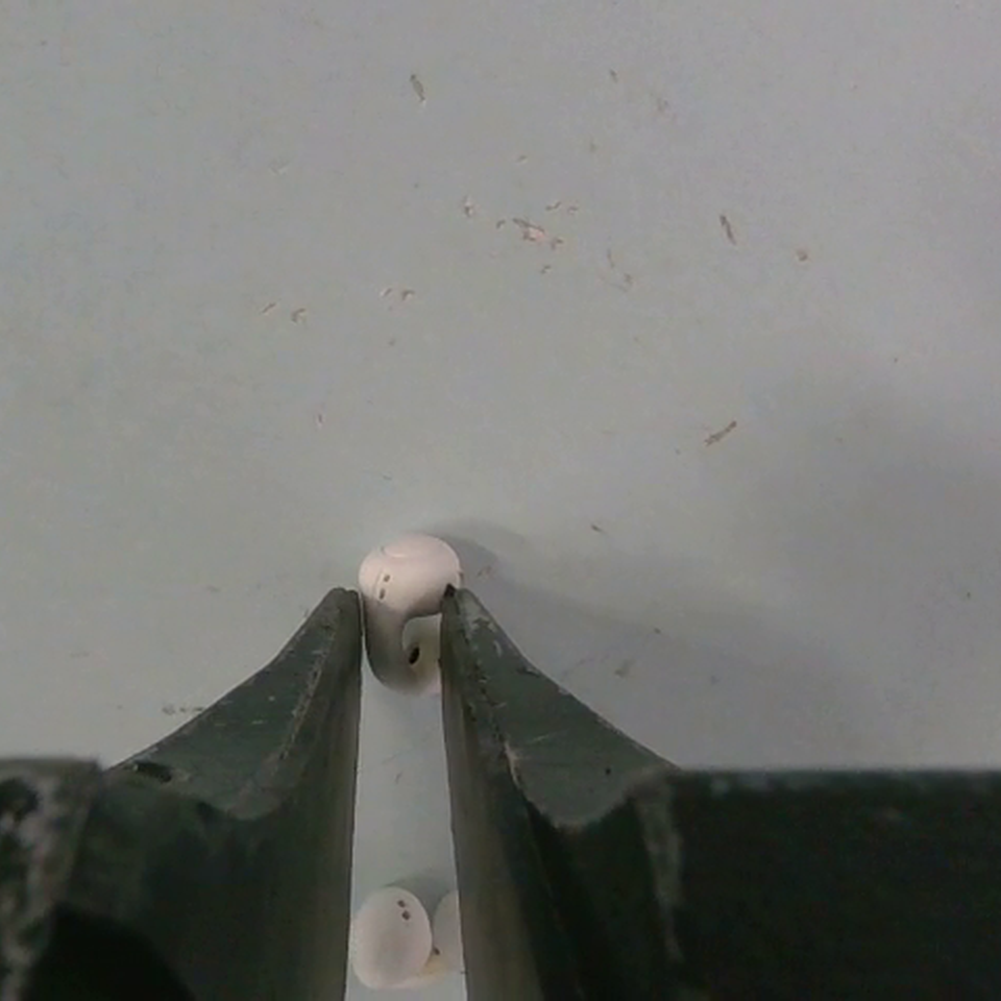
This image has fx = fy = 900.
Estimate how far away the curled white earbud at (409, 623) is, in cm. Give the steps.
Physical size ≈ 2.8 cm
Endpoints: (409, 536), (409, 693)
Apparent size = 693 − 536 = 157 px
Depth = focal length × physical size ÷ apparent size = 900 × 2.8 ÷ 157 = 16.1 cm
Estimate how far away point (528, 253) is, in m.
0.150
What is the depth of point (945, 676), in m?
0.204
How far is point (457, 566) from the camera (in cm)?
15.5
